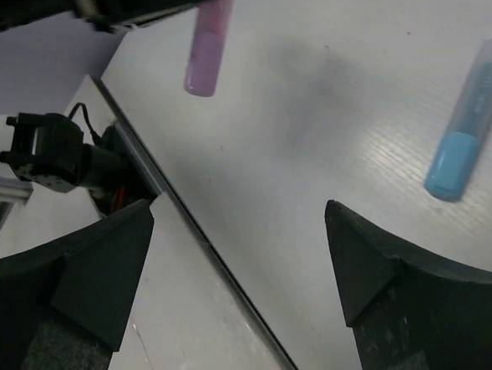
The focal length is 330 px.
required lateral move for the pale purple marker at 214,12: Left.
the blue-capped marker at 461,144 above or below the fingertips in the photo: Above.
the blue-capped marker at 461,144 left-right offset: Right: 16 cm.
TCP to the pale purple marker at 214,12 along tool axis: 15 cm.
